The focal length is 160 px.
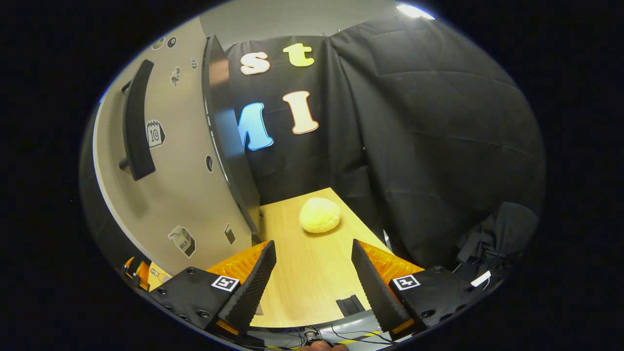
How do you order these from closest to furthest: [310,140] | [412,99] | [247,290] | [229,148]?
[247,290]
[229,148]
[412,99]
[310,140]

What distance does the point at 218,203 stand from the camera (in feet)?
0.94

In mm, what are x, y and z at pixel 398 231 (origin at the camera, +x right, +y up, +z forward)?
(521, -364, 803)

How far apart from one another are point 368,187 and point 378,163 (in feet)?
0.64

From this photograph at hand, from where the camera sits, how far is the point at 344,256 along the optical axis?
0.46 metres

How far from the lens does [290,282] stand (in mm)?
394

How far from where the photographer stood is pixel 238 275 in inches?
3.03

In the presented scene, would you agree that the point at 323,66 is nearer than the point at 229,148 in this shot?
No

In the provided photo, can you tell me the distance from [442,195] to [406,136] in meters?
0.39

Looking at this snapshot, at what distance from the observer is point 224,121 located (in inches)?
15.21

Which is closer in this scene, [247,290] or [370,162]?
[247,290]

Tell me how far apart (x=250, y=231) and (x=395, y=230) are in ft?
2.70

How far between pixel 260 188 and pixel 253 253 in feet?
2.45

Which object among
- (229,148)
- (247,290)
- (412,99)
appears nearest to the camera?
(247,290)

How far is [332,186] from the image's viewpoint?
97.5cm

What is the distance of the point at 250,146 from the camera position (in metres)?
0.74

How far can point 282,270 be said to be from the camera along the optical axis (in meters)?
0.44

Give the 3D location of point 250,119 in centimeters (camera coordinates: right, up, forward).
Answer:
(-32.5, 35.7, 71.3)

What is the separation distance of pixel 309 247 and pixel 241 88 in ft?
3.07

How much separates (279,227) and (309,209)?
0.18 metres

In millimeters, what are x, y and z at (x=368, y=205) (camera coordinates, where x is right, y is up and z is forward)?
(358, -195, 949)

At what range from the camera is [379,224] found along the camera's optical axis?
937 millimetres
